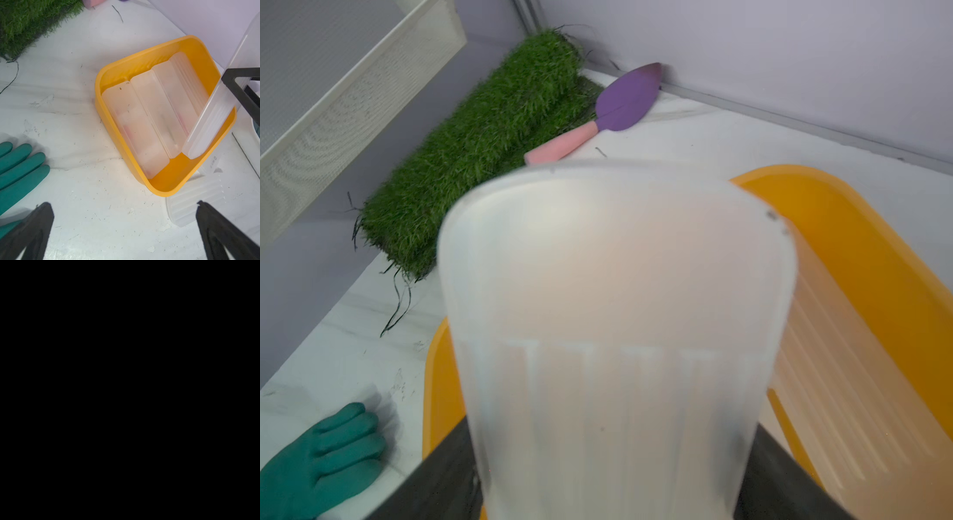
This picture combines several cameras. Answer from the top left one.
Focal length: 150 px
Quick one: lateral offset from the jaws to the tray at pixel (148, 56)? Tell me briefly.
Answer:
4.6 cm right or so.
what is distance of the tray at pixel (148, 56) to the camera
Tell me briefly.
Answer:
Roughly 32.1 cm.
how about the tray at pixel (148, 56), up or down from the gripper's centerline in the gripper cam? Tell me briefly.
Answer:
Up, as the camera sees it.
